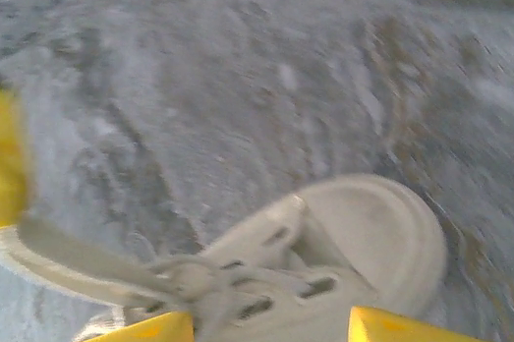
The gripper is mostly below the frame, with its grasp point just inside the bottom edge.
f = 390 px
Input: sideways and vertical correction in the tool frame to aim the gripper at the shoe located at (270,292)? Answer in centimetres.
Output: In the gripper's frame, pointing the fingers straight at the shoe located at (270,292) calls for a shift of 0.1 cm right and 5.1 cm down.
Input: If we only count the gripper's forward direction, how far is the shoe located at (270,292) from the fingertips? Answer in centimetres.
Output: The shoe located at (270,292) lies ahead of the gripper tips, along the gripper axis, by 7.0 cm.
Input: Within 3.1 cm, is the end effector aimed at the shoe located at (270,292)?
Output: no
